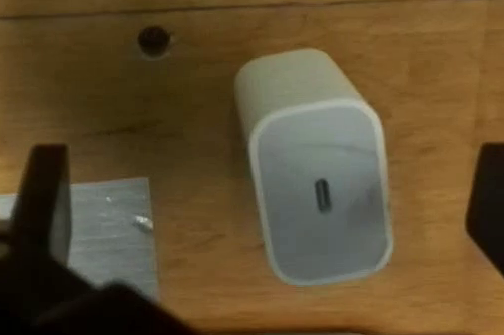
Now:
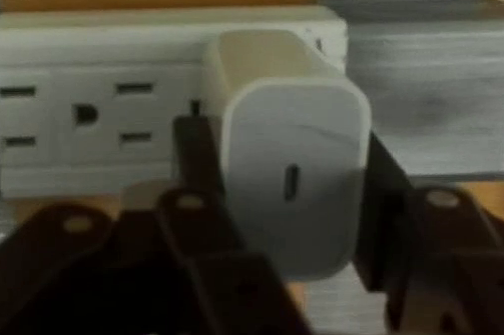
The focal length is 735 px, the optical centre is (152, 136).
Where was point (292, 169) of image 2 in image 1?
out of view
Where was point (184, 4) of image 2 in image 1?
out of view
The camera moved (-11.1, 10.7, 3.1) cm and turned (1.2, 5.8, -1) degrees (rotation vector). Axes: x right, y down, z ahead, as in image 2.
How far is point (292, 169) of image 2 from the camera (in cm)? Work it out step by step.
Same point in image 1: out of view, so can't triangulate
Depth ≈ 14.2 cm
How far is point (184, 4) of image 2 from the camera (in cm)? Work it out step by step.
Same point in image 1: out of view, so can't triangulate
Depth ≈ 19.3 cm
